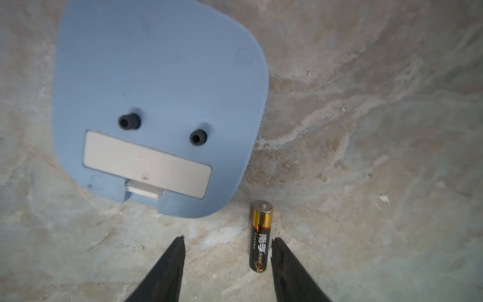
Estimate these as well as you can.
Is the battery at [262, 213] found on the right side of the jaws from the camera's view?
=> Yes.
